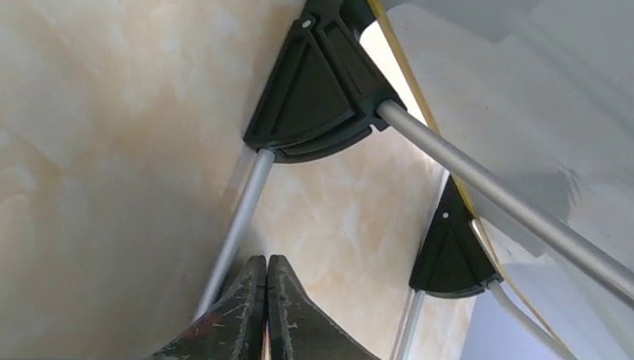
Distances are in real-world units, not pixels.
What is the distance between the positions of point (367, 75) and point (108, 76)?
6.4 centimetres

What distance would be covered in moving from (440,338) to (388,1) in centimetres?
23.1

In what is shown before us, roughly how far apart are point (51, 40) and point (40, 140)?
1.9cm

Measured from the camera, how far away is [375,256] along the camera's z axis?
224 millimetres

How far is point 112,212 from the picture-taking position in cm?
10.9

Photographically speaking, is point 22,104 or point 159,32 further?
point 159,32

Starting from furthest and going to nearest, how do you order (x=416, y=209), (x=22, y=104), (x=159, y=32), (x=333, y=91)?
(x=416, y=209) → (x=333, y=91) → (x=159, y=32) → (x=22, y=104)

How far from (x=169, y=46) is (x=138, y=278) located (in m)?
0.055

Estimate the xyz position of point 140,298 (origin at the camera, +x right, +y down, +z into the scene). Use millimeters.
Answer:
(-42, 28, 117)

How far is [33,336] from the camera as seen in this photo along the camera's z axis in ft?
0.311

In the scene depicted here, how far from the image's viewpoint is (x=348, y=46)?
141mm

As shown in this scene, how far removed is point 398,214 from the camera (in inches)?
9.48

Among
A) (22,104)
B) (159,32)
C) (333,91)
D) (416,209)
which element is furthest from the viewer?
(416,209)

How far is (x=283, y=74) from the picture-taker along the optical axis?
0.492 ft

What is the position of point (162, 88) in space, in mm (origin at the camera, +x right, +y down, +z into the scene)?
(-37, -22, 118)

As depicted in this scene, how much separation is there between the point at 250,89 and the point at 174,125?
0.100ft

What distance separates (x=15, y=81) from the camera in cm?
8.9

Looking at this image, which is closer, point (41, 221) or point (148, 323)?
point (41, 221)

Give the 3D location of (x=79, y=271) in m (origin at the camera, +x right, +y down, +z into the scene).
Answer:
(-0.050, 0.019, 0.103)

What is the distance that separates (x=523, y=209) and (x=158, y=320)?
89mm

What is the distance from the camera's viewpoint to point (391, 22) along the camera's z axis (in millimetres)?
149

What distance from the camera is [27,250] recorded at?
93 millimetres

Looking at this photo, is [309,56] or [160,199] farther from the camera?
[309,56]
